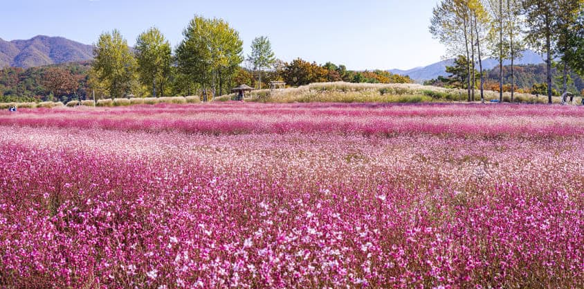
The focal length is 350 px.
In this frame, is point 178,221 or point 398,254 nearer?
point 398,254

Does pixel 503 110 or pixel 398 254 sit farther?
pixel 503 110

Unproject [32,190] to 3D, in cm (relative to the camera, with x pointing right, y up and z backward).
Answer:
(-271, -48, -367)

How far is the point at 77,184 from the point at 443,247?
3.62 meters

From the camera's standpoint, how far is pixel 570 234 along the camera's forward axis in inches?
99.2

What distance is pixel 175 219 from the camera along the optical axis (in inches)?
103

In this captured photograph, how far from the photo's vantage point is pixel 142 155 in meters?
5.43

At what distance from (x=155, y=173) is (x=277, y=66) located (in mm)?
66446

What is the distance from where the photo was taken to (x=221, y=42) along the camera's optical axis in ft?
144

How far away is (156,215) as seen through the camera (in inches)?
114

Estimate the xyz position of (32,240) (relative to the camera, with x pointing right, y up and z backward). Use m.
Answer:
(-1.86, -0.69, -2.53)

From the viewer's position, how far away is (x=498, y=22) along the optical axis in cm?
2675

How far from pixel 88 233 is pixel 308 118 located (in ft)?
32.1

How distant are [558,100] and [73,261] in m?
42.9

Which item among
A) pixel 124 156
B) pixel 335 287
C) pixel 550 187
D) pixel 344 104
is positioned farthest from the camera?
pixel 344 104

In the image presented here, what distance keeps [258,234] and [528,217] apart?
6.88ft

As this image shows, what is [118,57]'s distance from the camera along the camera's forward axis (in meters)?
51.0

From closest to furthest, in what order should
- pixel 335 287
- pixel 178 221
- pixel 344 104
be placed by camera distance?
1. pixel 335 287
2. pixel 178 221
3. pixel 344 104

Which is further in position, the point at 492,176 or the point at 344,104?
the point at 344,104

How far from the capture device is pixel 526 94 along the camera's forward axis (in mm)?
36281

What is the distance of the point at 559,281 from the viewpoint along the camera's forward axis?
2225 millimetres

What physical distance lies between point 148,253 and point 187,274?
12.9 inches

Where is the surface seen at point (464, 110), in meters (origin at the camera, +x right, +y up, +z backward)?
(7.53, 1.48, -15.35)
